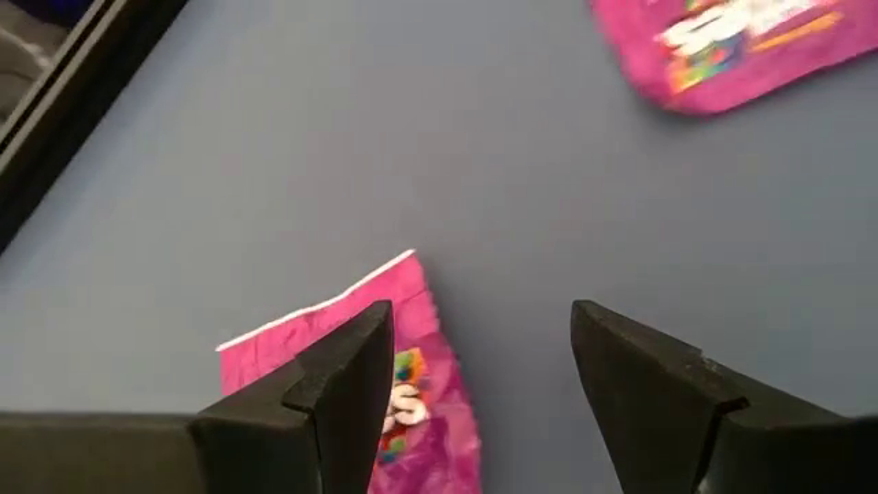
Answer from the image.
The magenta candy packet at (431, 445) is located 0.035 metres from the end effector's fingertips.
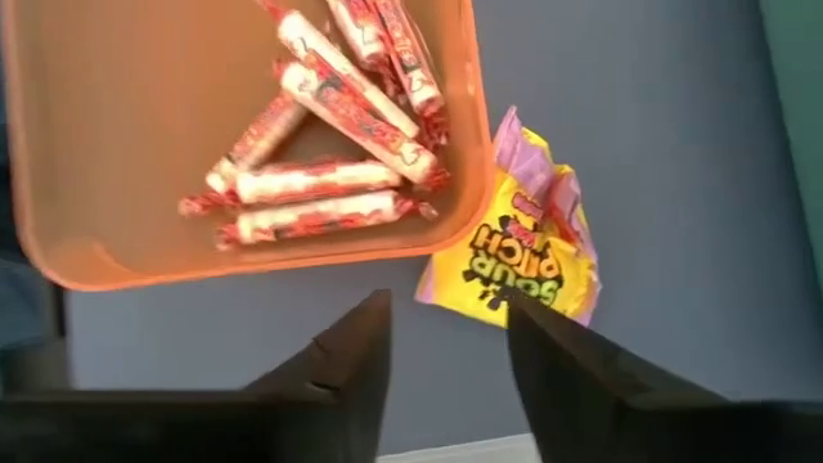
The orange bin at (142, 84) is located 0.144 metres from the end effector's fingertips.
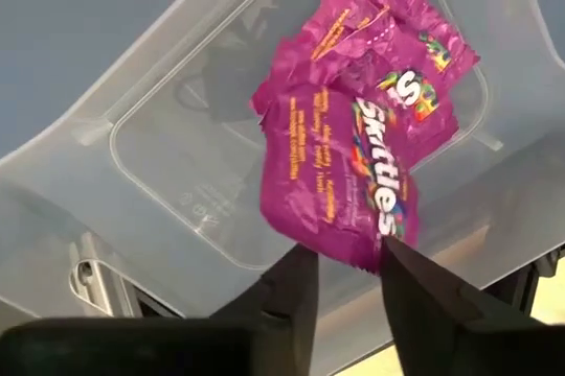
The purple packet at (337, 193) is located 0.024 metres from the end effector's fingertips.
